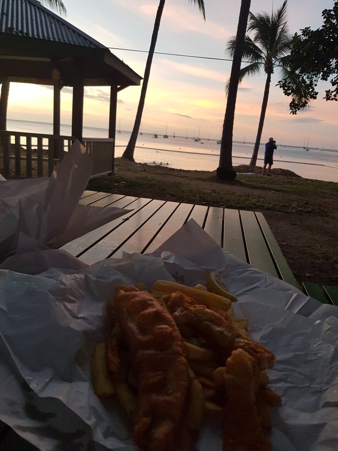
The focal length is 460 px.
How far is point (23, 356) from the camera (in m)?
0.46
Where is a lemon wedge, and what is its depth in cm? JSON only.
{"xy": [218, 286], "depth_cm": 61.9}
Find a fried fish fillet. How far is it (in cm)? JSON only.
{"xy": [217, 329], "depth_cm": 49.8}
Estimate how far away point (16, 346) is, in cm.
46.5
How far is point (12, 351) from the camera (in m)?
0.46
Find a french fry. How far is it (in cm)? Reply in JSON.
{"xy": [194, 294], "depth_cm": 57.3}
